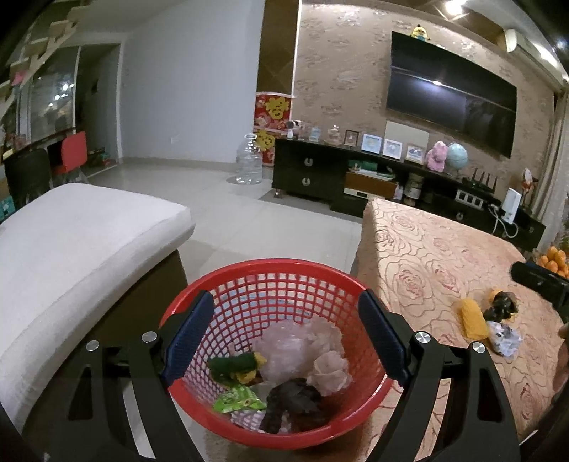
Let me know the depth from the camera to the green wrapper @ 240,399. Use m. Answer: 0.183 m
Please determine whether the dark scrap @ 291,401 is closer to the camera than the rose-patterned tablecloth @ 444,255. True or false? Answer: True
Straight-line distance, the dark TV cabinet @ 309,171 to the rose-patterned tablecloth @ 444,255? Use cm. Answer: 114.2 cm
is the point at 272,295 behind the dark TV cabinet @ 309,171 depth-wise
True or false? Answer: False
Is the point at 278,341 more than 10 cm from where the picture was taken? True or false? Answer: True
